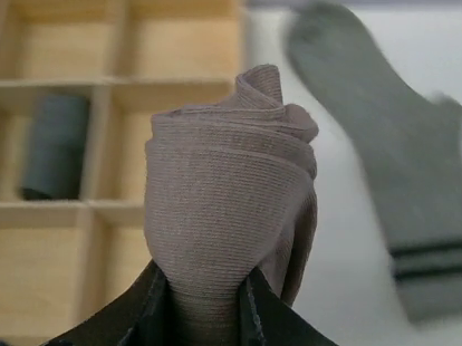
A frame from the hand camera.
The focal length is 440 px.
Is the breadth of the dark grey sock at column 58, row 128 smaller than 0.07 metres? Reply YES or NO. YES
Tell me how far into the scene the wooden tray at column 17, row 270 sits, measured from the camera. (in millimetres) It's about 348 millimetres away.
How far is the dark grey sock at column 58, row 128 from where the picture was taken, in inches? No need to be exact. The camera is 13 inches from the dark grey sock at column 58, row 128.
